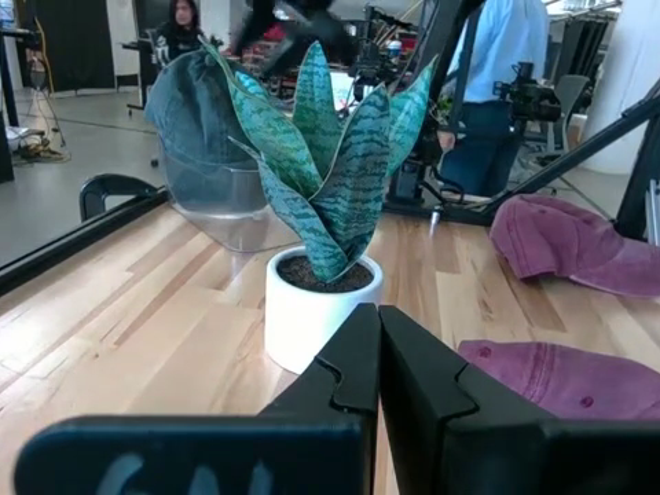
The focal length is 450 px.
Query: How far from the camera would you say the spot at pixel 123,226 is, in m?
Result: Somewhere near 0.592 m.
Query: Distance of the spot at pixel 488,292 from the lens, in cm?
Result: It's 53.0 cm away.
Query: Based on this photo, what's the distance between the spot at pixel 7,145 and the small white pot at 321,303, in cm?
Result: Estimated: 378.6 cm.
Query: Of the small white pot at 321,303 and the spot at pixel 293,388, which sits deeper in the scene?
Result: The small white pot at 321,303, by depth.
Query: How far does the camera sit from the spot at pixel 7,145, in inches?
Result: 127.6 in or so.
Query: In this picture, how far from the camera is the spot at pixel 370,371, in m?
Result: The spot at pixel 370,371 sits about 0.070 m away.
